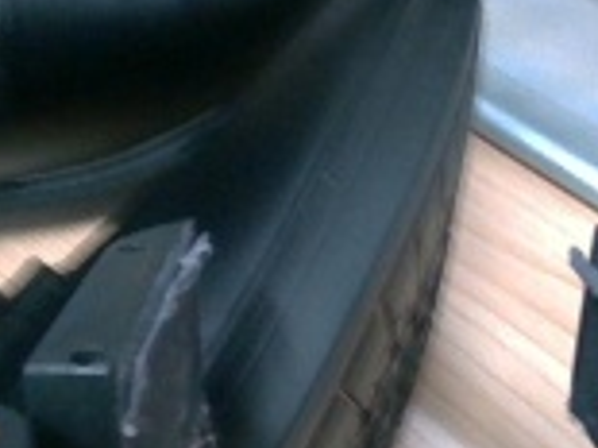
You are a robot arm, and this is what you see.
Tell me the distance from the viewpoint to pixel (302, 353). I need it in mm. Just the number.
129

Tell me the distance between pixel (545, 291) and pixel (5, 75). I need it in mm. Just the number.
154

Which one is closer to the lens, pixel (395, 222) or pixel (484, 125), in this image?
pixel (395, 222)

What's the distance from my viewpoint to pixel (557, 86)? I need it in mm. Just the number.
276

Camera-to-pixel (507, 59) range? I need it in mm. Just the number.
284

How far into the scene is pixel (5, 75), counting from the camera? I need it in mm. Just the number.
207

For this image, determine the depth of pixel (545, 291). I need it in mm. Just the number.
234

